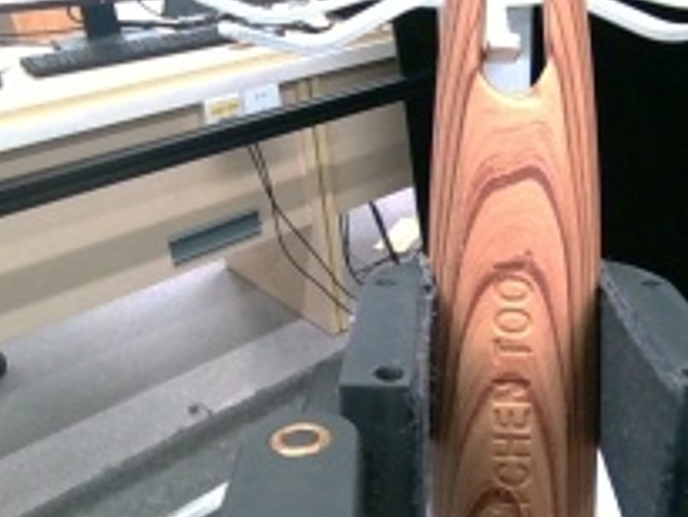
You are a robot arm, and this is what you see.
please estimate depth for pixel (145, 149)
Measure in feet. 3.7 ft
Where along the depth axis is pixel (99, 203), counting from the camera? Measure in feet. 4.8 ft
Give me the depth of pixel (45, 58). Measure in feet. 5.1 ft
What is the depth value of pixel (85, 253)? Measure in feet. 4.8 ft
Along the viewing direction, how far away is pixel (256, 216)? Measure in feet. 5.5 ft
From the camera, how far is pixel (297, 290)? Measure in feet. 6.4 ft
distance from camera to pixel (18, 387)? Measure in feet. 6.1 ft
